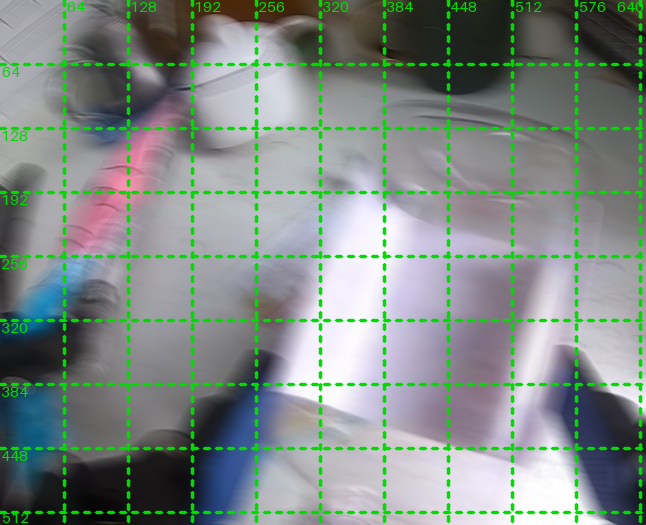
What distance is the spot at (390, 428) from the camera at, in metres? 0.092
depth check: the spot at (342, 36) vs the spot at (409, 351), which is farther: spot at (342, 36)
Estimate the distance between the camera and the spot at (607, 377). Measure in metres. 0.170
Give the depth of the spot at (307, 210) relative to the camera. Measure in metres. 0.275
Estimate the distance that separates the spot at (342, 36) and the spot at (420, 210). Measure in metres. 0.288
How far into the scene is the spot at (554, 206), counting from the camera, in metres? 0.097
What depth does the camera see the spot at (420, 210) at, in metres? 0.103
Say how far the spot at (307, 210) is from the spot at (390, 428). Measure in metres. 0.198
